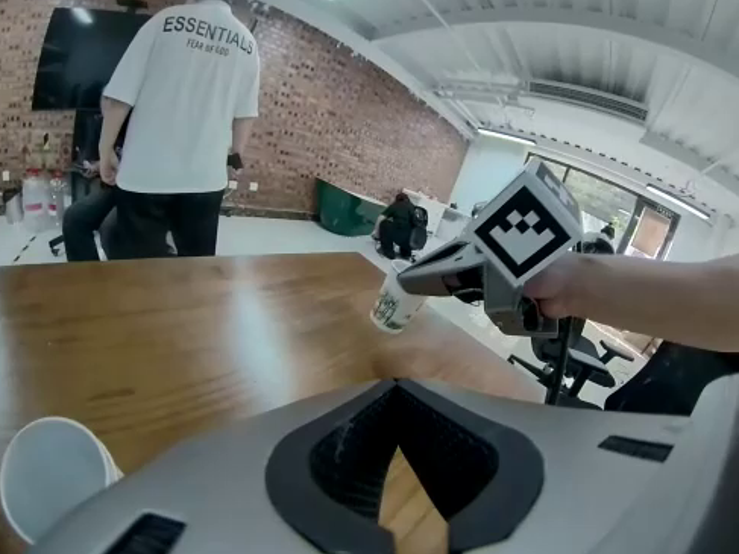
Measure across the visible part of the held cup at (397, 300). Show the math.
Real size ~ 5.7 cm
Endpoints: (379, 290), (416, 311)
Size in the image = sqrt((416 - 379)**2 + (311 - 290)**2) = 43 px
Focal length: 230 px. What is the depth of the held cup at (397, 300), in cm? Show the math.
Distance from the camera = focal length * real size / size in the image = 230 * 5.7 / 43 = 30.5 cm
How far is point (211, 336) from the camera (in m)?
0.248
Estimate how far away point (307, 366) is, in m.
0.272
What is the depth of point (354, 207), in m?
2.959
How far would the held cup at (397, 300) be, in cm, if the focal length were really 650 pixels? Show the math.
Distance from the camera = focal length * real size / size in the image = 650 * 5.7 / 43 = 86.2 cm
